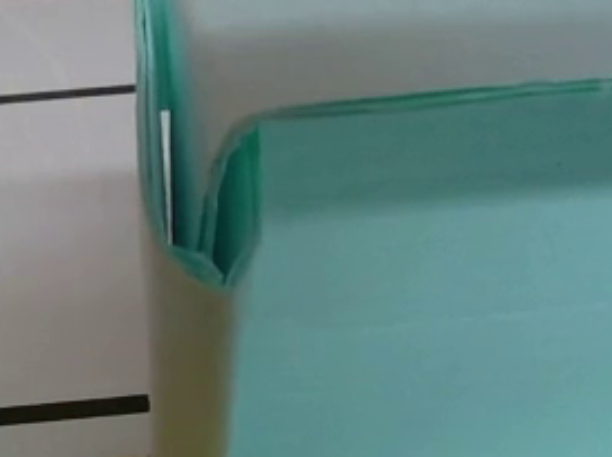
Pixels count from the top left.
[INFO] point (182, 274) z distance from camera: 6 cm
[INFO] point (492, 269) vs point (30, 104) farther: Point (30, 104)
[INFO] point (54, 216) camera depth: 20 cm
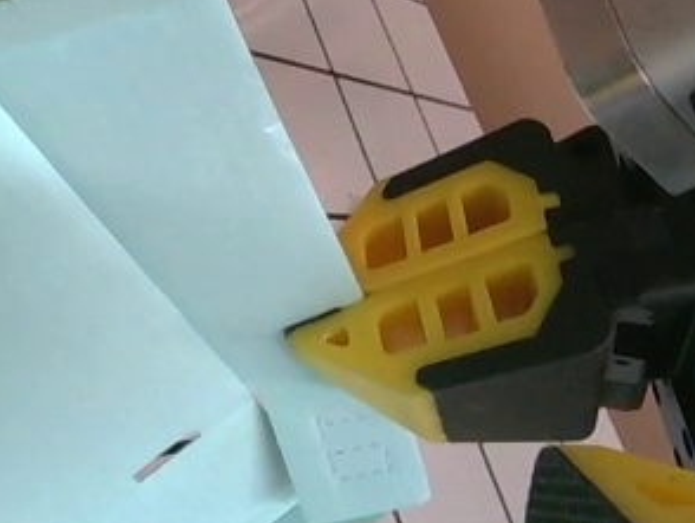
[INFO] point (587, 462) z distance from camera: 9 cm
[INFO] point (681, 268) vs point (325, 422) farther: Point (325, 422)
[INFO] point (242, 337) camera depth: 21 cm
